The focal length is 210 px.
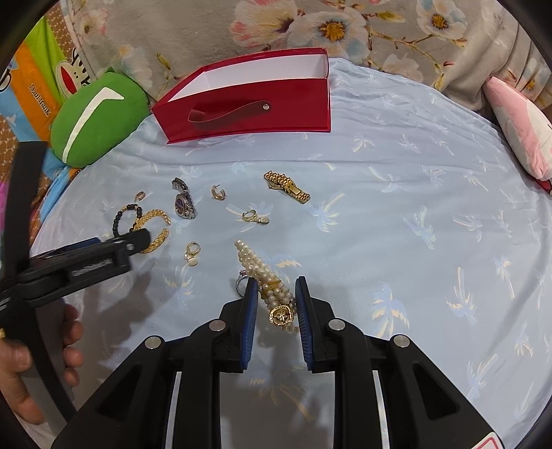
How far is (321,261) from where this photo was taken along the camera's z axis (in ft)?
0.59

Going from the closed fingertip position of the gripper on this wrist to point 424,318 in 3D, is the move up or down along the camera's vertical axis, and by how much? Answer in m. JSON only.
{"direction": "down", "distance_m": 0.035}

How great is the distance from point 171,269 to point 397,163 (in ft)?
1.01

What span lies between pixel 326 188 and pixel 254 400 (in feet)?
0.71

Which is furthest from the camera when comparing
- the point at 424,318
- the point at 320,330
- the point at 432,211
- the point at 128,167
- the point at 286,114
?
the point at 128,167

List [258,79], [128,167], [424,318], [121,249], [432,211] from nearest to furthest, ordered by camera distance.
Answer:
[121,249], [424,318], [432,211], [128,167], [258,79]

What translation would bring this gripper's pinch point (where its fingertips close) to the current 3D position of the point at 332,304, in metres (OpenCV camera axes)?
(0.042, 0.020, 0.028)

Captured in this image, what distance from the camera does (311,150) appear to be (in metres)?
0.28

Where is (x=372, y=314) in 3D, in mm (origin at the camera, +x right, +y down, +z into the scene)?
(74, 64, 146)

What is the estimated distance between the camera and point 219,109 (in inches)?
11.89

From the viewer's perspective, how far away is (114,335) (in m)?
0.15

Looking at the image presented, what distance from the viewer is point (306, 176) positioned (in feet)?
0.81

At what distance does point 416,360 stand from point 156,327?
0.638 ft

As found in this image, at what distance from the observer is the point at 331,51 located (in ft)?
1.31

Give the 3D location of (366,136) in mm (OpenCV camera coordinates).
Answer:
(142, -152, 297)

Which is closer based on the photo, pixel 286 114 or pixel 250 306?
pixel 250 306

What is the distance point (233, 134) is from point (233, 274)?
0.27 m

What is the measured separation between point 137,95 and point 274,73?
440mm

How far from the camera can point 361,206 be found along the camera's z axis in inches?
8.32

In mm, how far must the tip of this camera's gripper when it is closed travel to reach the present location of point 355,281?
73

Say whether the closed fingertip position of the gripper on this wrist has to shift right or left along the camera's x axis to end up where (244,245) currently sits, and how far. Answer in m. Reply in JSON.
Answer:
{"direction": "left", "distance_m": 0.025}

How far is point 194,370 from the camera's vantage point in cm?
5.0

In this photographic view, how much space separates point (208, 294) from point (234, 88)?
0.949ft

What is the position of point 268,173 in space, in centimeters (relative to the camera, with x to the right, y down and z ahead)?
(-1.1, -7.0, 25.2)

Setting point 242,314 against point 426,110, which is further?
point 426,110

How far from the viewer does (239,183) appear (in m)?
0.26
